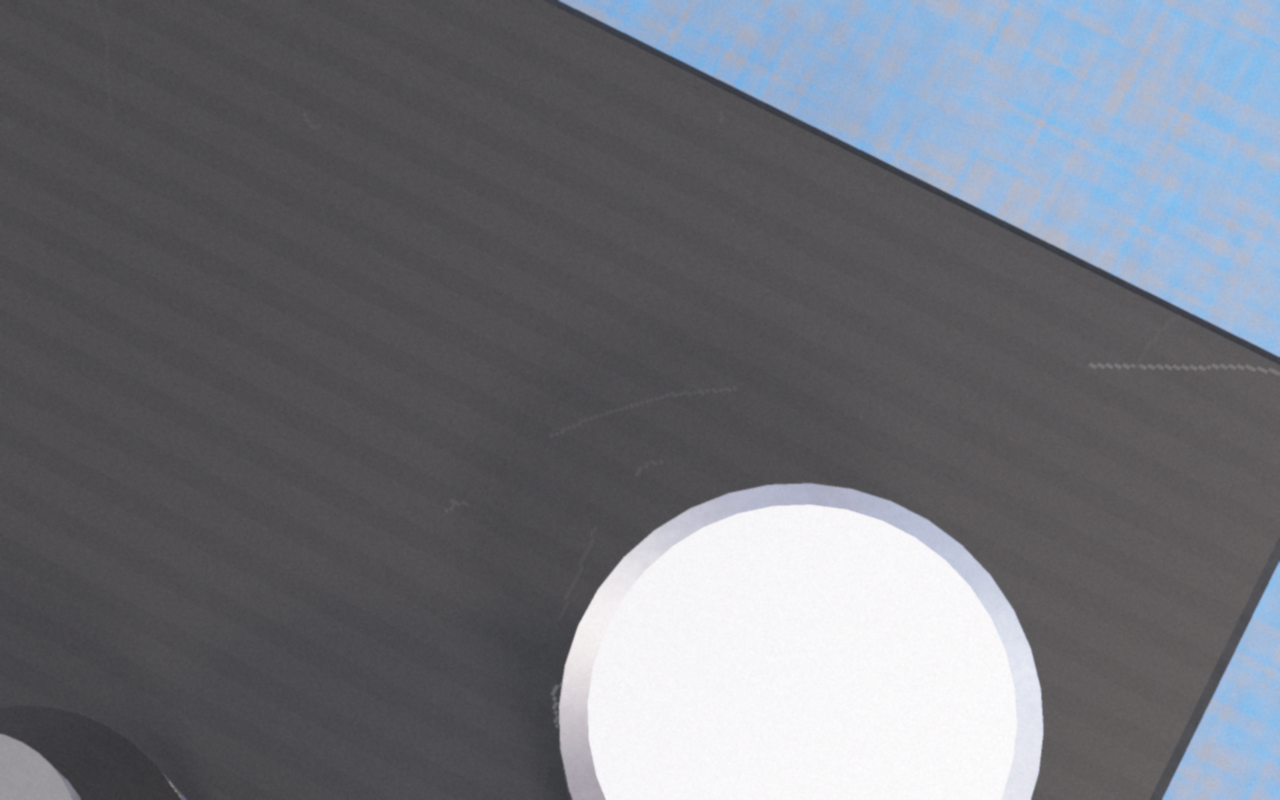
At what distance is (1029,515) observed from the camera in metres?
0.61

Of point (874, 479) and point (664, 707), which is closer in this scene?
point (664, 707)

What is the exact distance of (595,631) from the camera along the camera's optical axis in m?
0.48

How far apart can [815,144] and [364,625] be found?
0.12m

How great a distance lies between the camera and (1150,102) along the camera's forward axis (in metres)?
1.36

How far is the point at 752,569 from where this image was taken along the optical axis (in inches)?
19.07

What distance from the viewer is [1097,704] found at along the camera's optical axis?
1.978ft

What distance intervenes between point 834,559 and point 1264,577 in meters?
0.15

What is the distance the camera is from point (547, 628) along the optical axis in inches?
23.88

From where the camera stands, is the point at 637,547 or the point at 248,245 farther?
the point at 248,245

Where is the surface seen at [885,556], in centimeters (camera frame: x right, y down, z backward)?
(3.4, 2.1, -48.5)

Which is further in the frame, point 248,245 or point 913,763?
point 248,245

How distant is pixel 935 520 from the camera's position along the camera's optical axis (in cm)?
61.1

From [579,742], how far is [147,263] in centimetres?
17.8

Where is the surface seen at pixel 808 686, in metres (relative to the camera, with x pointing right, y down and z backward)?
(0.023, 0.039, -0.480)

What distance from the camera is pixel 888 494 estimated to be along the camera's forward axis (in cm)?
61.2

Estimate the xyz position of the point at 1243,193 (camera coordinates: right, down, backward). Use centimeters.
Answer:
(23.1, -7.9, -135.6)

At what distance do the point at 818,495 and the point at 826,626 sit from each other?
0.062 feet

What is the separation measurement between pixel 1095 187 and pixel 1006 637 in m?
0.89

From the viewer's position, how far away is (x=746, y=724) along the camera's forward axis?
0.48m

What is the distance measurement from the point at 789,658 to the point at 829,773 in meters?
0.02
